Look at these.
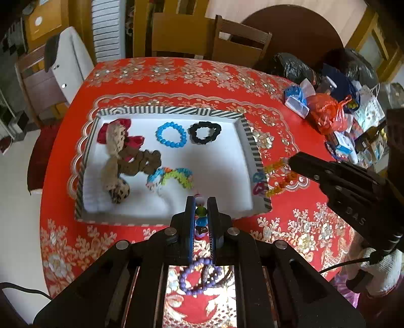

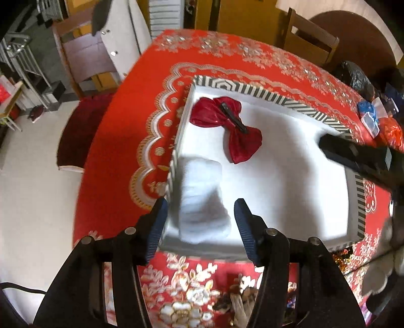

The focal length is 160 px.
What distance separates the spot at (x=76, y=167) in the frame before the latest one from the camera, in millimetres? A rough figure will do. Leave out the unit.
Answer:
236
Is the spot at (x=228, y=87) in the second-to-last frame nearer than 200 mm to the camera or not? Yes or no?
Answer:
No.
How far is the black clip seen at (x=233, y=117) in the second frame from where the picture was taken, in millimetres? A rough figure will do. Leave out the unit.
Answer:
193
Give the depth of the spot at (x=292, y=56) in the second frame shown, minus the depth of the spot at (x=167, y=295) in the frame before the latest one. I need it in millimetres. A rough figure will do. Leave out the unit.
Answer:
179
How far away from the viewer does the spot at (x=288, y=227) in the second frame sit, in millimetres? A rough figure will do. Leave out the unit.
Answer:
167
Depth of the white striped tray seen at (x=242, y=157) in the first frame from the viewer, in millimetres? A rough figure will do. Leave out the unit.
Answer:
326
